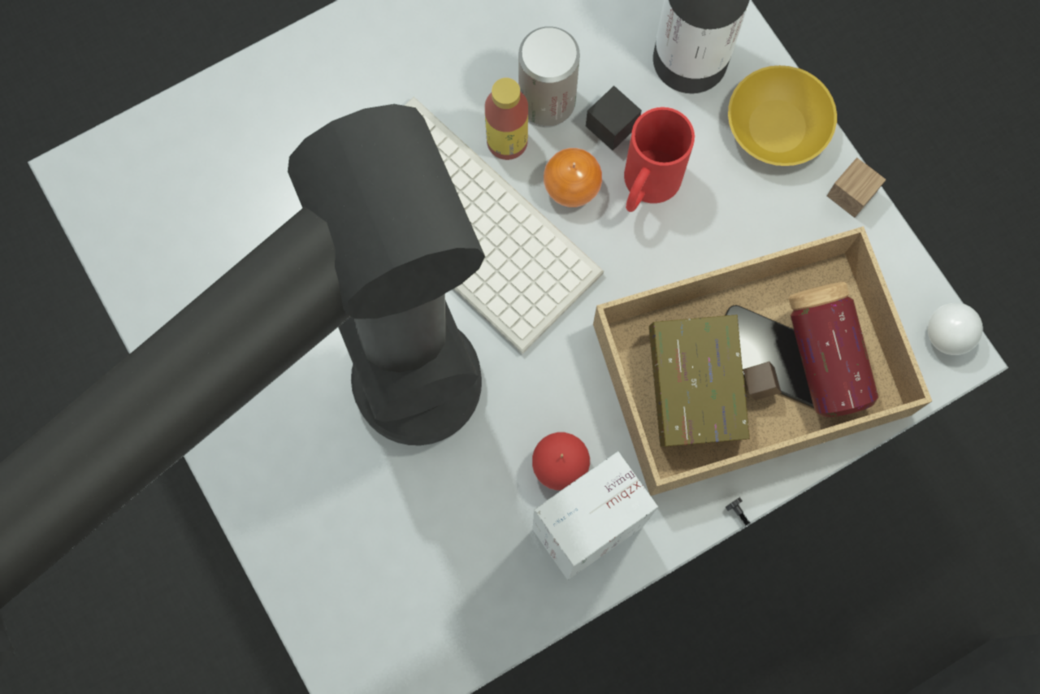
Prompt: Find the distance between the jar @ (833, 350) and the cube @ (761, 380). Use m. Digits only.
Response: 0.08

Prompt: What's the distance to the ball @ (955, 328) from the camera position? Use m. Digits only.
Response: 1.41

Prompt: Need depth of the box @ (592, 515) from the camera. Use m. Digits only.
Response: 1.25

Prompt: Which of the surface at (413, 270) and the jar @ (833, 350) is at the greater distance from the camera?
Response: jar @ (833, 350)

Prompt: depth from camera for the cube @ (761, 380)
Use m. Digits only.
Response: 1.40

